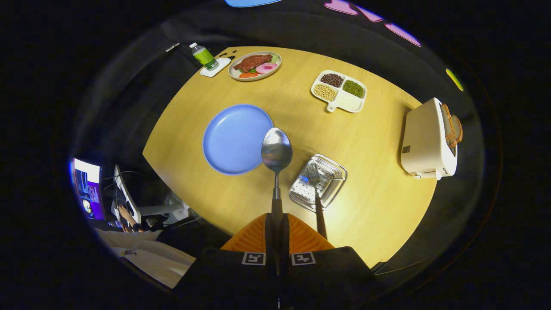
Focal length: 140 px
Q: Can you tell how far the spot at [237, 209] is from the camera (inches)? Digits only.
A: 12.5
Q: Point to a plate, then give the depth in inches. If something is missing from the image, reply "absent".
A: [232, 137], 13.9 inches
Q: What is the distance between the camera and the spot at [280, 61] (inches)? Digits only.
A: 14.4
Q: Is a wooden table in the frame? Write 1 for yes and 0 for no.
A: 1
